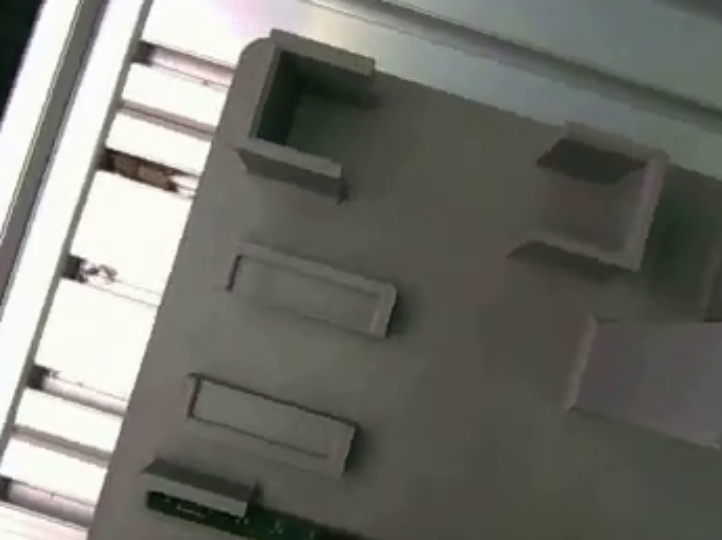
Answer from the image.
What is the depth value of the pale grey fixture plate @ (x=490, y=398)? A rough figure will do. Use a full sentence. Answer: The z-distance from the camera to the pale grey fixture plate @ (x=490, y=398) is 28 cm.
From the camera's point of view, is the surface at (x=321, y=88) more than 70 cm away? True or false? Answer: False.
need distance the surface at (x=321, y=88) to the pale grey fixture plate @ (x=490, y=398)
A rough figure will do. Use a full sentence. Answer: The actual distance between the surface at (x=321, y=88) and the pale grey fixture plate @ (x=490, y=398) is close to 12 cm.
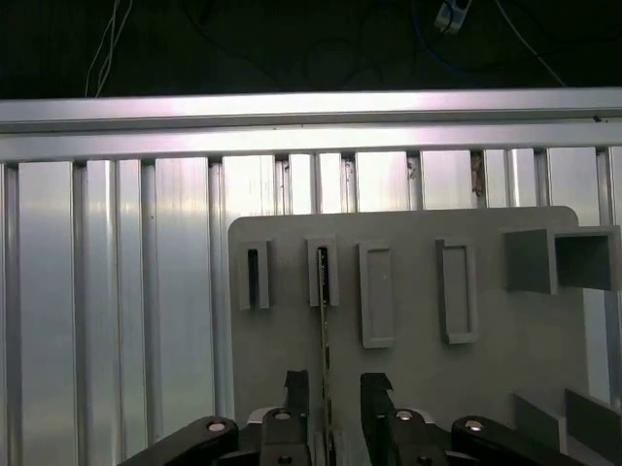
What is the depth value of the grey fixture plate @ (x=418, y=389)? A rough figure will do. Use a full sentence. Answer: The z-distance from the camera to the grey fixture plate @ (x=418, y=389) is 22 cm.
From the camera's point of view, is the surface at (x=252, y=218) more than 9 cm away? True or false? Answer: True.
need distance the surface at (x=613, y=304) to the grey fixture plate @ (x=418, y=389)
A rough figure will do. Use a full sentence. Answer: The actual distance between the surface at (x=613, y=304) and the grey fixture plate @ (x=418, y=389) is close to 13 cm.
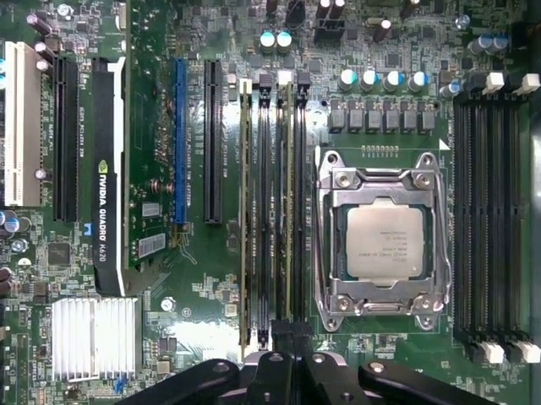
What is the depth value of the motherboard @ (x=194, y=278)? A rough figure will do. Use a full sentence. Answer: The z-distance from the camera to the motherboard @ (x=194, y=278) is 19 cm.
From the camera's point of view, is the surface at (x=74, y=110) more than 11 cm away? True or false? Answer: True.
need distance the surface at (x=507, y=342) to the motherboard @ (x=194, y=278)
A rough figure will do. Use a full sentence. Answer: The actual distance between the surface at (x=507, y=342) and the motherboard @ (x=194, y=278) is close to 18 cm.
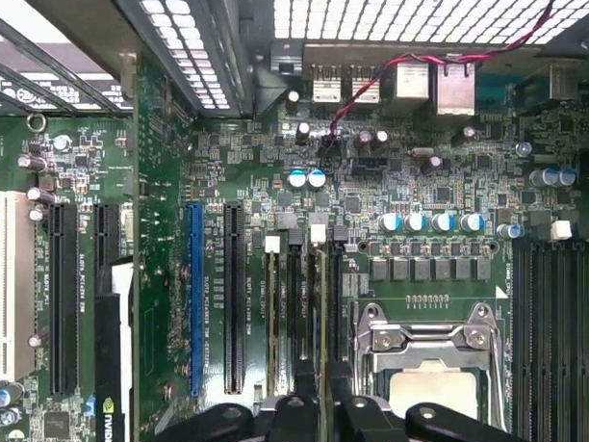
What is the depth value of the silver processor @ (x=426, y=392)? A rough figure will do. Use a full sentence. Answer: The z-distance from the camera to the silver processor @ (x=426, y=392) is 18 cm.
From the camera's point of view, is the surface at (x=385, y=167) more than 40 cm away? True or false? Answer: False.
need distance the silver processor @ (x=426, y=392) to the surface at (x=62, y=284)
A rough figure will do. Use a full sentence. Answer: The actual distance between the silver processor @ (x=426, y=392) and the surface at (x=62, y=284) is close to 18 cm.
